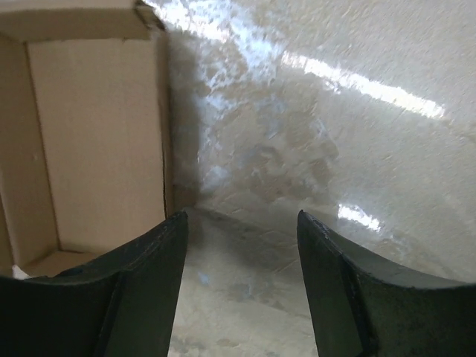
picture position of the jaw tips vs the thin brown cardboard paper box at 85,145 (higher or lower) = lower
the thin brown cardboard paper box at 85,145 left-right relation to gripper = left
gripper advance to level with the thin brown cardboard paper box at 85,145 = 3.8 centimetres
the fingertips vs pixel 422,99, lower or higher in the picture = lower
